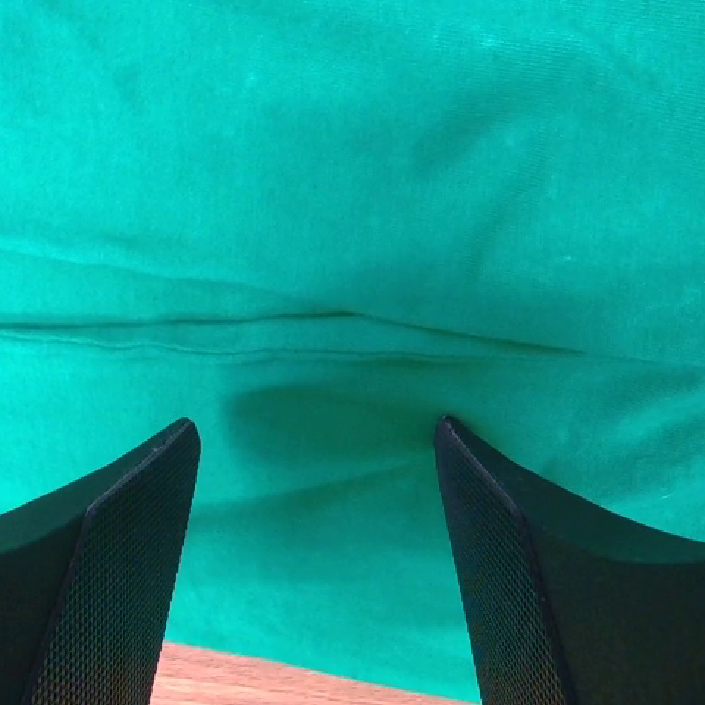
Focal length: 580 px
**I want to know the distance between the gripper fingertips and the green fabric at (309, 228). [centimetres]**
5.1 cm

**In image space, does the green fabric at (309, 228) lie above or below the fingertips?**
above

